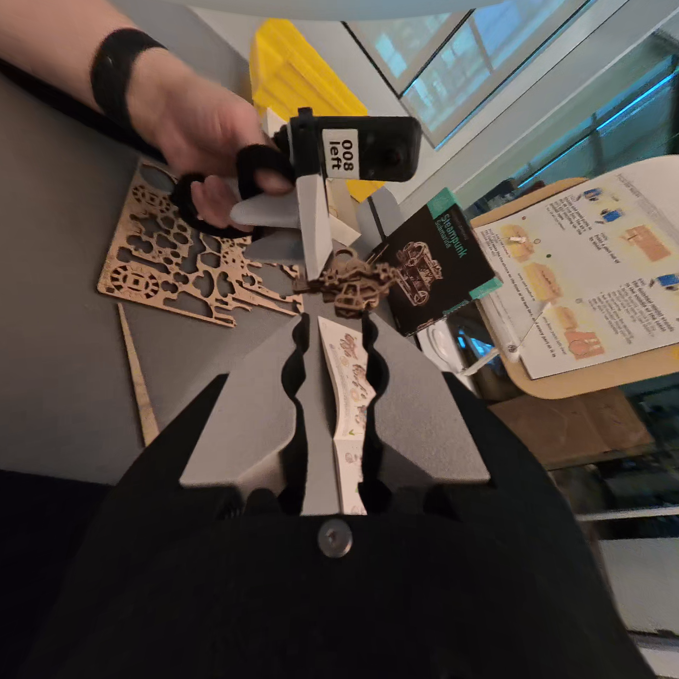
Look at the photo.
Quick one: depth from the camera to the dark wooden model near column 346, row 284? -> 15.2 cm
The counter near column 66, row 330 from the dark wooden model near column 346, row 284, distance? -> 17.7 cm
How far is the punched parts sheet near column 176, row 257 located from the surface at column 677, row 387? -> 618.5 cm
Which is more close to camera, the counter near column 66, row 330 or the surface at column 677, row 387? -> the counter near column 66, row 330
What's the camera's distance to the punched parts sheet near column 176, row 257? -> 25.7 cm
